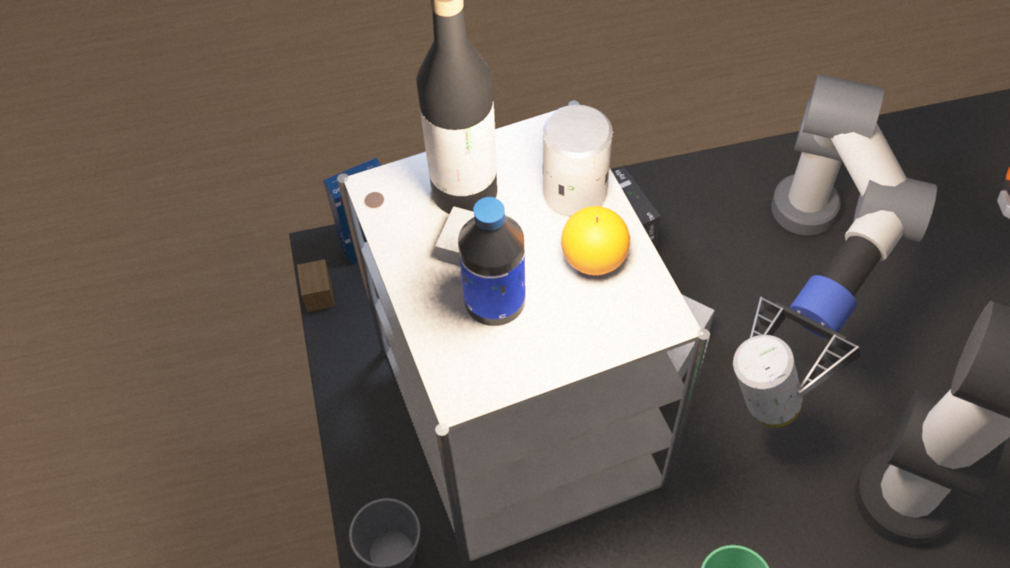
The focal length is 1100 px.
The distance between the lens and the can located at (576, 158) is 3.8ft.
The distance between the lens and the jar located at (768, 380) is 4.3ft.
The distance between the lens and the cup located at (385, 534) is 4.8ft.
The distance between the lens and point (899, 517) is 4.7ft.
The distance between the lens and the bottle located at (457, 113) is 3.6ft.
